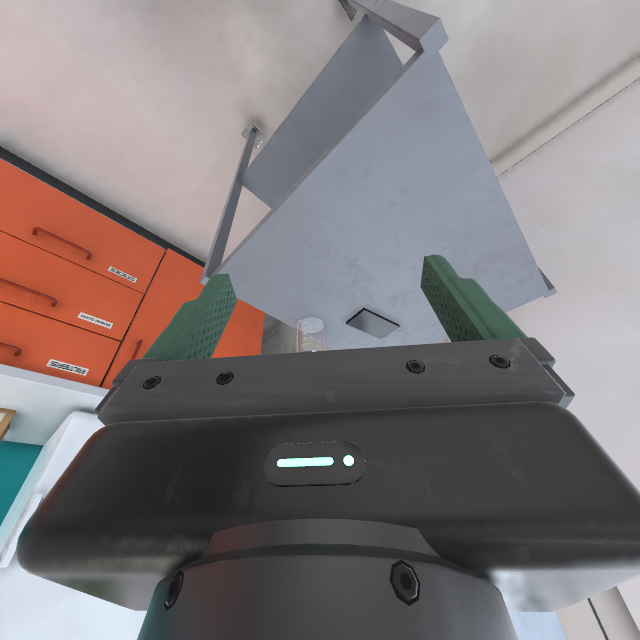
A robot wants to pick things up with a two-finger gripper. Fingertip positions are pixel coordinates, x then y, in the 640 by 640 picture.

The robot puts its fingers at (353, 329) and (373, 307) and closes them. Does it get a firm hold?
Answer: Yes

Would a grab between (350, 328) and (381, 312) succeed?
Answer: Yes

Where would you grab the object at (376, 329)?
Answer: [[361, 332], [386, 314]]

